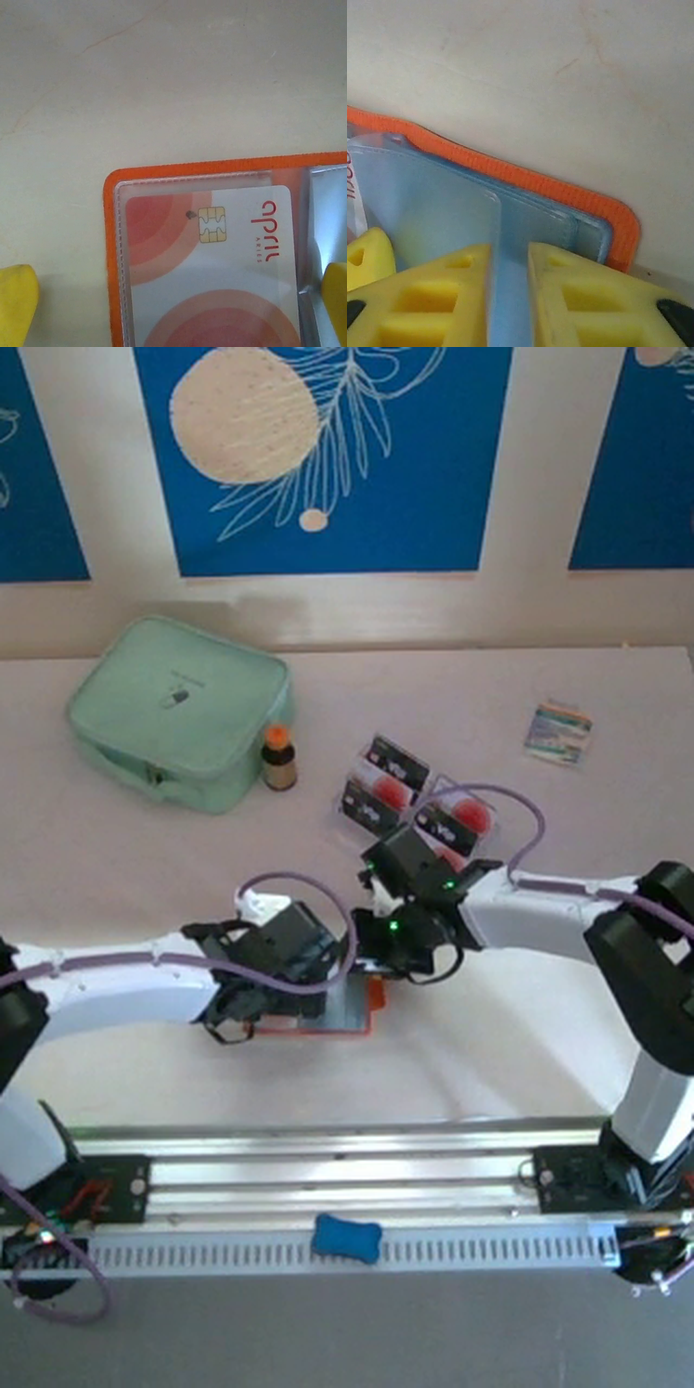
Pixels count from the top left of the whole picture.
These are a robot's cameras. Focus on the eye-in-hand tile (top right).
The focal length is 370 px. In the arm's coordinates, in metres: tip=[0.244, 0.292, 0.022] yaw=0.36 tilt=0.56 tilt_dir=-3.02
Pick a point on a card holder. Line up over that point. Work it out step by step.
Card holder: at (490, 163)
Going straight down, the gripper lands at: (517, 254)
Offset right in the picture ≈ -0.011 m
Offset up in the picture ≈ 0.021 m
Picture right, in the arm's axes = (cos(yaw), sin(yaw)) = (cos(0.36), sin(0.36)) = (0.936, 0.352)
Picture up, in the arm's axes = (-sin(yaw), cos(yaw)) = (-0.352, 0.936)
Move = offset right * picture right + offset up * picture up = -0.011 * (0.936, 0.352) + 0.021 * (-0.352, 0.936) = (-0.018, 0.016) m
New position = tip + move = (0.244, 0.292) + (-0.018, 0.016) = (0.226, 0.308) m
Length of the move = sqrt((-0.018)^2 + 0.016^2) = 0.024 m
Already lined up (within 0.02 m)? 0.024 >= 0.02, so no
